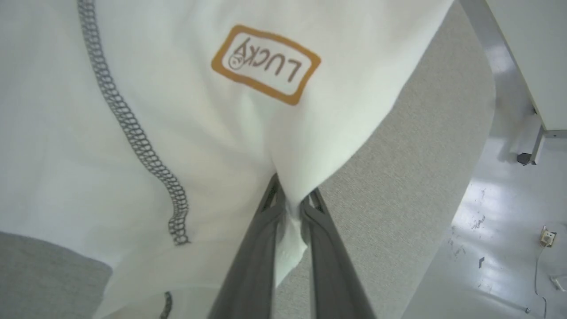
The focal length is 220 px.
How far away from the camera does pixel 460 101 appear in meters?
0.24

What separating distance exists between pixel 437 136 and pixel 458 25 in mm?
127

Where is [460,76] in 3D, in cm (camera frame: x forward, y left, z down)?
(23.9, -19.8, -9.4)

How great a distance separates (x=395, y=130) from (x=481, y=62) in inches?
7.25

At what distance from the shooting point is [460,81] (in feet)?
0.79

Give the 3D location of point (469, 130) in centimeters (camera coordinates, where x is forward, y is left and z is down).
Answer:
(26.0, -22.7, -3.6)

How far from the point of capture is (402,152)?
0.680ft

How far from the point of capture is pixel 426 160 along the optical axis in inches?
8.91

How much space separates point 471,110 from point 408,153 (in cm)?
12.7

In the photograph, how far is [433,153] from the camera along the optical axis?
0.23 m

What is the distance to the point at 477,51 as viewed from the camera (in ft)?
0.83

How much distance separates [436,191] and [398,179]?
6.8cm

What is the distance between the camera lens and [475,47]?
253mm

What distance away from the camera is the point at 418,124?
0.21 m

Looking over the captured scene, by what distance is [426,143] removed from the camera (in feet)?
0.73

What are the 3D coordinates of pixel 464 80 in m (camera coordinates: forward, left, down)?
(0.244, -0.207, -0.091)

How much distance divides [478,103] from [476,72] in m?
0.04
